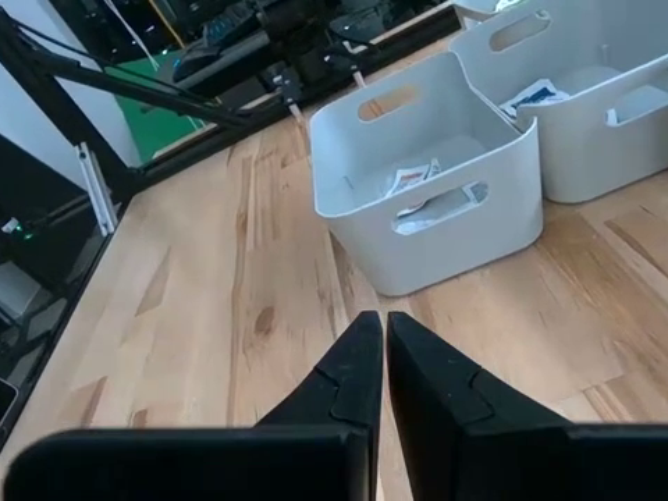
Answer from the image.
1. Need depth of the spot at column 361, row 84 from the camera. Measure in cm. Leave out the unit.
66.6
2. Is the spot at column 631, row 89 nearer the camera than the spot at column 38, row 41, or is it the reverse?
spot at column 631, row 89
3. Could you estimate how far the spot at column 491, row 121 is from the camera? Measure in cm. Leave out the unit.
34.2
4. Say which is more distant from the camera: the spot at column 288, row 95 or the spot at column 276, row 280.
spot at column 288, row 95
